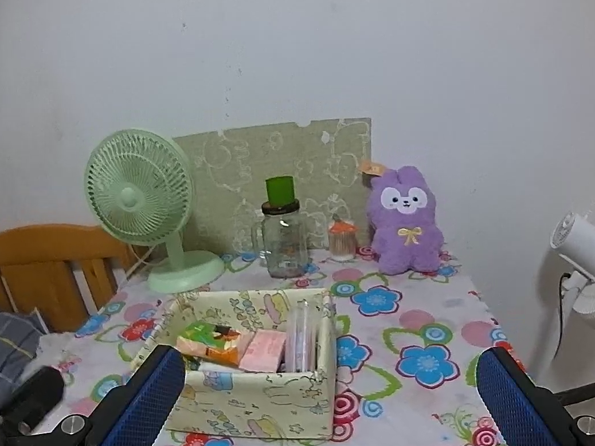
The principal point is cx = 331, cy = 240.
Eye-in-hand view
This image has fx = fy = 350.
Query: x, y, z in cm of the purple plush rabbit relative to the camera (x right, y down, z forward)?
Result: (13.5, -8.5, 65.8)
